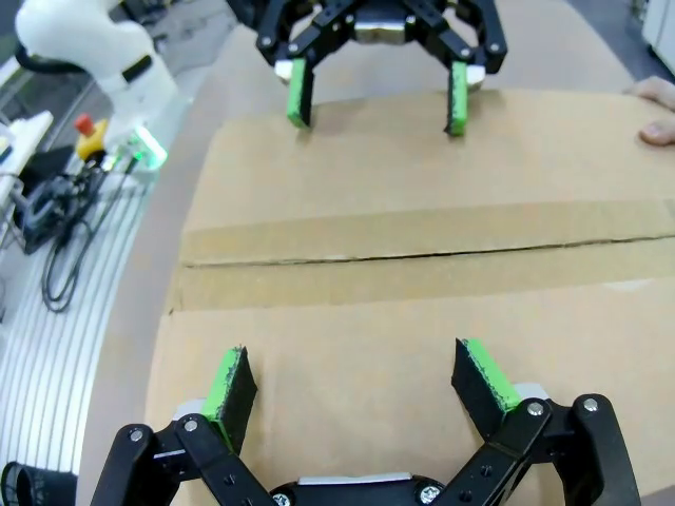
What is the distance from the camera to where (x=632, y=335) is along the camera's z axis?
0.409 ft

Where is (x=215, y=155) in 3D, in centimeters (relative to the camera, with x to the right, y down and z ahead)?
(-8.0, -6.9, 23.5)

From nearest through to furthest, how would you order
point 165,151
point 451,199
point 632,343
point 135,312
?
point 632,343, point 451,199, point 135,312, point 165,151

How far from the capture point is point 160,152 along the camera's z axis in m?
0.592

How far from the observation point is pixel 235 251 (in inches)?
7.21

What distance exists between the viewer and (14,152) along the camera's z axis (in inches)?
24.22

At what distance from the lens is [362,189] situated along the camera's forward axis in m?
0.199

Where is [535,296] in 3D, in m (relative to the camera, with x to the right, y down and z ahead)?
(0.081, 0.015, 0.144)

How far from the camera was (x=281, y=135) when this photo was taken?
234 millimetres

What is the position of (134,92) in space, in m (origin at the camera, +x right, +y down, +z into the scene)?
(-0.317, -0.262, 0.499)

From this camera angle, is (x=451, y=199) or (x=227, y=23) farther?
(x=227, y=23)

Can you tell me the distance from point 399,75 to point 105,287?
0.513 m

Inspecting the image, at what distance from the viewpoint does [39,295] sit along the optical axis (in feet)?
1.782

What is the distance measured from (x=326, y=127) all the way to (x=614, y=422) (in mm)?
215

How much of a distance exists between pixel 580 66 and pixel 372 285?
454 mm

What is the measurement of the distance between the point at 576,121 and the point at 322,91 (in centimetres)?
30.4

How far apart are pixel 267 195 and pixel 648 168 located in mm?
224

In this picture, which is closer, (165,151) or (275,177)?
(275,177)

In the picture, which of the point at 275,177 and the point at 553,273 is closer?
the point at 553,273

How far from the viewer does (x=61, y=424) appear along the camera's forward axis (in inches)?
16.37

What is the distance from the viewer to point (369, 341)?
0.149 m

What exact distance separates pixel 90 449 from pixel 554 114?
0.441 m

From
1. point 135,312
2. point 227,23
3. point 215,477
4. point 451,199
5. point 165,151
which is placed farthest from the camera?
point 227,23
